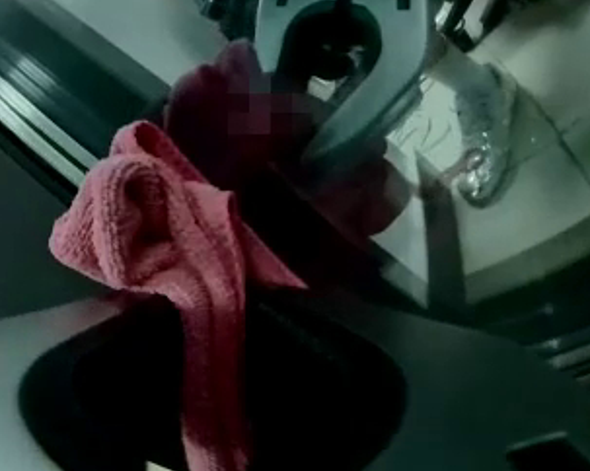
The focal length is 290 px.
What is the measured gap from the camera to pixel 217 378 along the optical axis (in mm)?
97

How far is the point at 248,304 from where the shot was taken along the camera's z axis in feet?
0.326

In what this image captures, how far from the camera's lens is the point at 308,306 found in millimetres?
90

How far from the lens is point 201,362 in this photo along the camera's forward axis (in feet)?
0.314

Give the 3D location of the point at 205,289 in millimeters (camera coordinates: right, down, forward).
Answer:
(-28, 18, 95)

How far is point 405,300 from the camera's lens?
30.3 cm

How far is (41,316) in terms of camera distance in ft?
0.197

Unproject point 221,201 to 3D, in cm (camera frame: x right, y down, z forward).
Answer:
(-2.4, -1.1, 9.6)

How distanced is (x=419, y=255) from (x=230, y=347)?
330mm

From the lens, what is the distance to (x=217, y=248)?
9.8 centimetres

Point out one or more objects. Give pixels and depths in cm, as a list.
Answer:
- cloth [168,246]: 9.4 cm

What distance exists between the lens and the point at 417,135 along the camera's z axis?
72.0 cm

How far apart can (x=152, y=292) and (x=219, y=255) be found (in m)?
0.025
